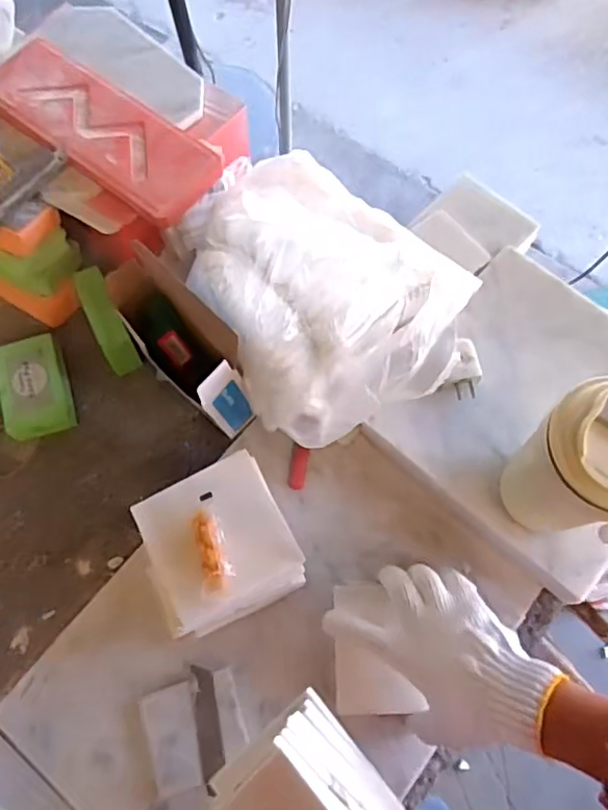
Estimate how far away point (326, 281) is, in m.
0.490
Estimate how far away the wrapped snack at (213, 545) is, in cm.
45.7
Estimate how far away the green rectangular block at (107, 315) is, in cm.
60.6
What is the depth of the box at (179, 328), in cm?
56.2
